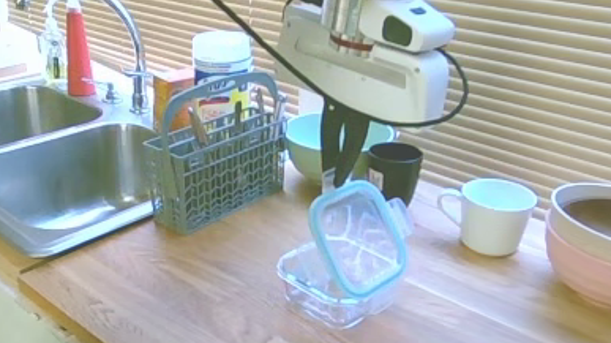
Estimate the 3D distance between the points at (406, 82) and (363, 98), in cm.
5.1
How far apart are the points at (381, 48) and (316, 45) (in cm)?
9.1
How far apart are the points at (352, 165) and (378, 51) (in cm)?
14.6
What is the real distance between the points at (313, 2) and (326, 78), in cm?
7.9
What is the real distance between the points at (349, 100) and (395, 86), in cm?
5.8
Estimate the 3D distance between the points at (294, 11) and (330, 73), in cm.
7.8
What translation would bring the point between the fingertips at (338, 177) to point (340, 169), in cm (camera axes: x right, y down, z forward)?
-0.1, -0.7, -2.0
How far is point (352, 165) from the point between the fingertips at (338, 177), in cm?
2.4
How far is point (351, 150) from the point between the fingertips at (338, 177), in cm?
4.7
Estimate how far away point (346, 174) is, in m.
0.692
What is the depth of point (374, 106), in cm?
61.4
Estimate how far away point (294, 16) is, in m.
0.647
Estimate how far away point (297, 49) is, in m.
0.659
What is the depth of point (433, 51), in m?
0.566
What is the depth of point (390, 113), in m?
0.603
